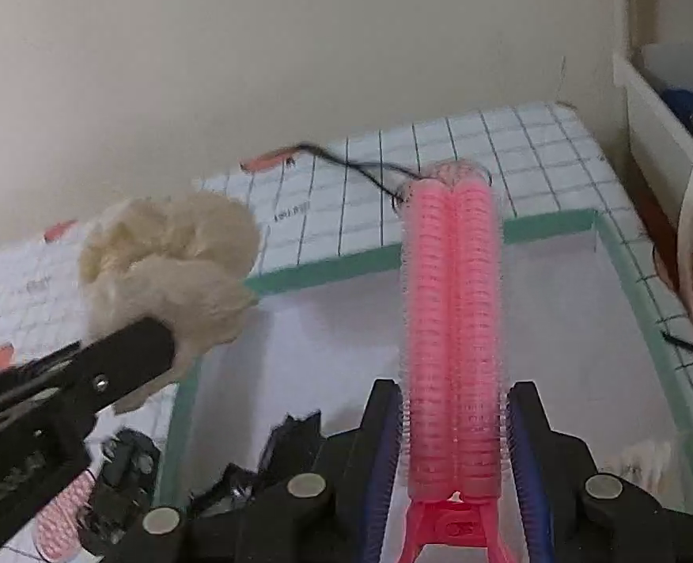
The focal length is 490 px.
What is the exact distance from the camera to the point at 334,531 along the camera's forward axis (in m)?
0.074

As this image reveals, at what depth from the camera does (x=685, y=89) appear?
323 millimetres

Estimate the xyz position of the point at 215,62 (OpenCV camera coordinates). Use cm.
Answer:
(-12.0, -18.4, 38.0)

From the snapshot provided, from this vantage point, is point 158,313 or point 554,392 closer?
point 158,313

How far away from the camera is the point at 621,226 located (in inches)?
8.93

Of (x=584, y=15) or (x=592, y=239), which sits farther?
(x=584, y=15)

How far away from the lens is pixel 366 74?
1.232 ft

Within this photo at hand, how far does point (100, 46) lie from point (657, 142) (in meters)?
0.479

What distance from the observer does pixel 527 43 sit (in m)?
0.338

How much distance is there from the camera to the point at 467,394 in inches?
4.51

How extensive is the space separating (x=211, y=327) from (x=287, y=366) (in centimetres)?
8.8

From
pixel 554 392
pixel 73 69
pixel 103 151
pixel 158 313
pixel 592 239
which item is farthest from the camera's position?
pixel 103 151

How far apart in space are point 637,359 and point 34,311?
44.4 centimetres

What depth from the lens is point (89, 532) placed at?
0.602 feet

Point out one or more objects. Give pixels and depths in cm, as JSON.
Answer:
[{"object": "bin", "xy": [629, 296], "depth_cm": 17.1}, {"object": "roller", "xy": [452, 333], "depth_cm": 12.1}]

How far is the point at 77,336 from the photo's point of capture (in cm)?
32.1

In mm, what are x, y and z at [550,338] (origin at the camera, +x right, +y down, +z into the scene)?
(85, 25, 191)

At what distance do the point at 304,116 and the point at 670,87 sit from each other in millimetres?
325
